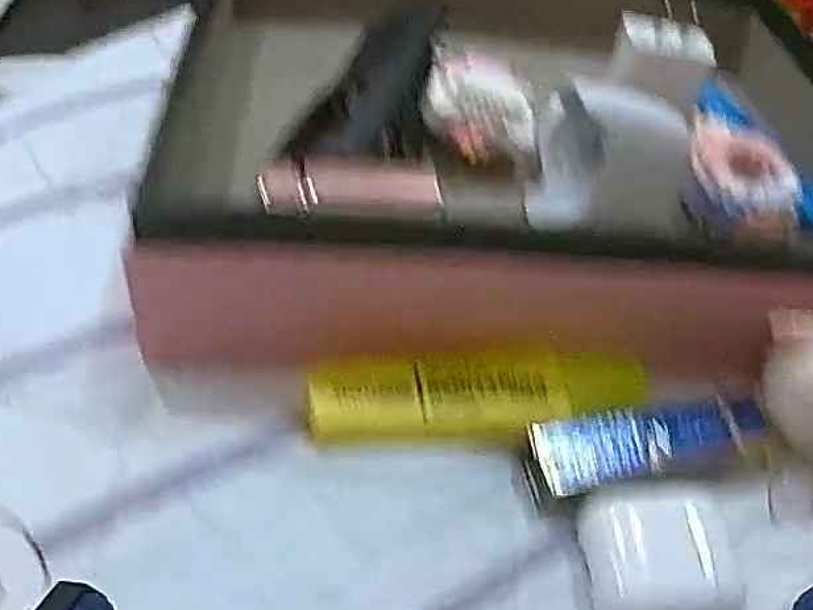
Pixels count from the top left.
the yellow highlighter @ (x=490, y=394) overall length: 10.1 cm
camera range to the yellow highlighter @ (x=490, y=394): 23.2 cm
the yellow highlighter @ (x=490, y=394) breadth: 2.8 cm
